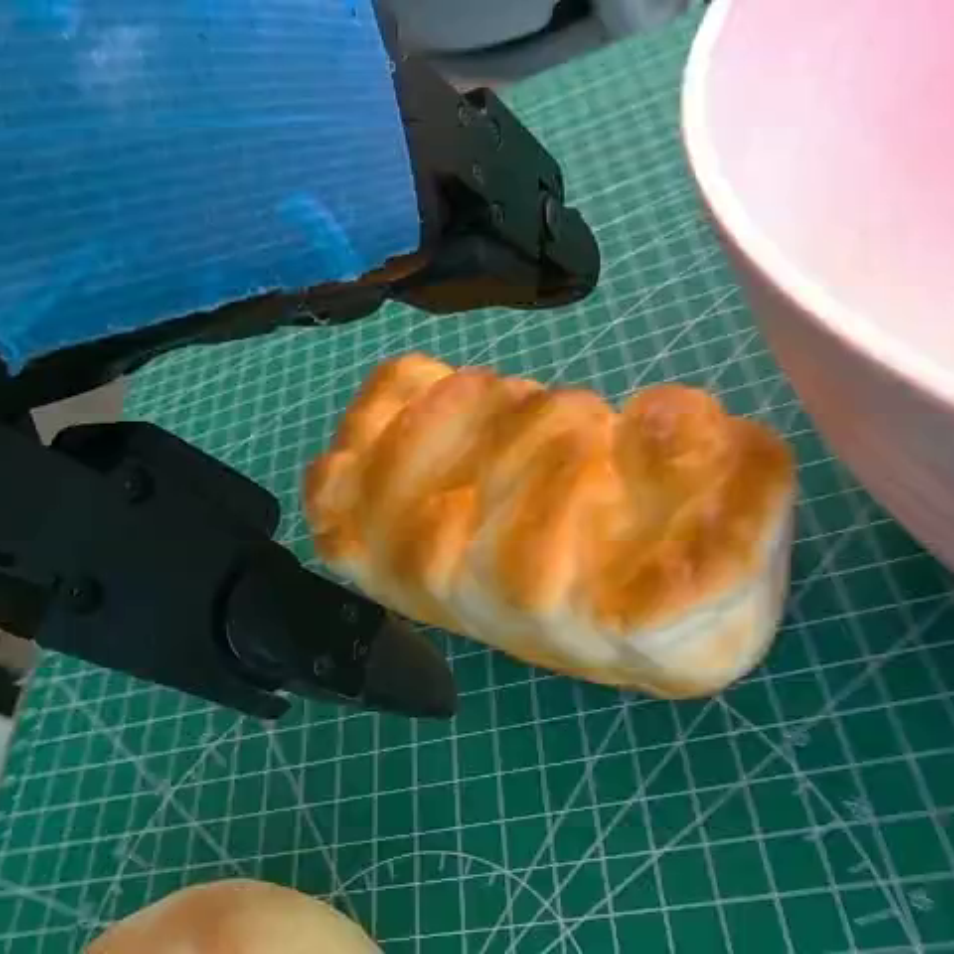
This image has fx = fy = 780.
**Question:** Not the length, the width: how wide is the bread near [589, 537]?
**Answer:** ~55 mm

**Question:** Measure longest side of the bread near [589, 537].
**Answer:** ~102 mm

